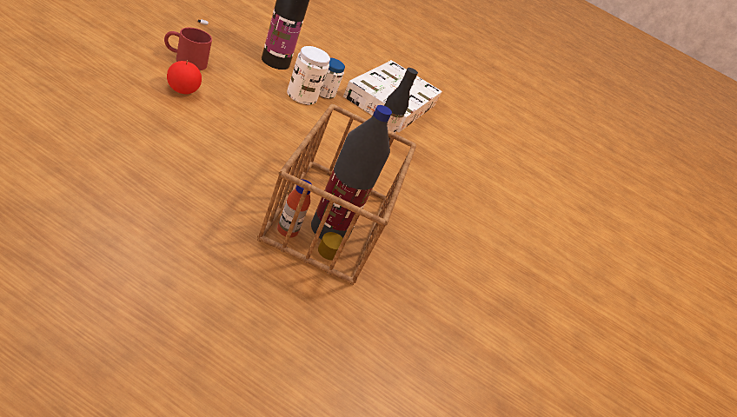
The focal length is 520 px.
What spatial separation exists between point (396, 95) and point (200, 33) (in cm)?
55.6

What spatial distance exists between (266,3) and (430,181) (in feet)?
3.193

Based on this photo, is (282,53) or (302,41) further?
(302,41)

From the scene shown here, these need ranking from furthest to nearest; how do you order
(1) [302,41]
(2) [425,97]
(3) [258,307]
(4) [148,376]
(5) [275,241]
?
(1) [302,41], (2) [425,97], (5) [275,241], (3) [258,307], (4) [148,376]

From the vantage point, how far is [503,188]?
5.043 ft

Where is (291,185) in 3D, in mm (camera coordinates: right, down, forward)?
(-165, -49, 1125)

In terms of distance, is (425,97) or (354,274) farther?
(425,97)

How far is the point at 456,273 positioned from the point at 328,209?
0.385 m

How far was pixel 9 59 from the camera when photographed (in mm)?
1156

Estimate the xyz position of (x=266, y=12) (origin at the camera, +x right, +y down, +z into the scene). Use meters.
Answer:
(-0.357, -0.685, 1.834)

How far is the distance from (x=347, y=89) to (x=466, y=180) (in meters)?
0.447

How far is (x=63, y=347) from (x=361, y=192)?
54.9 cm

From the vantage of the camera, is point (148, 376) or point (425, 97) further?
point (425, 97)

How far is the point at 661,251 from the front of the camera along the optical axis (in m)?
1.606

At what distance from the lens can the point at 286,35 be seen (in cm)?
149.8

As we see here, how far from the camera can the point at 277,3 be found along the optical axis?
4.789 feet

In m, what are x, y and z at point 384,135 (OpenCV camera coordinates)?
(0.029, -0.135, 0.961)

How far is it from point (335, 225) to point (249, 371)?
1.154 feet

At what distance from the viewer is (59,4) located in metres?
1.391

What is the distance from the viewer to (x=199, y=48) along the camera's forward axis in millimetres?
1357

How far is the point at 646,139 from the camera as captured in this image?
2314 mm

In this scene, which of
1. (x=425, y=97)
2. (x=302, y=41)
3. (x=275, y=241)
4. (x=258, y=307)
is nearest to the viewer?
(x=258, y=307)

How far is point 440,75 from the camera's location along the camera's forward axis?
1.993m
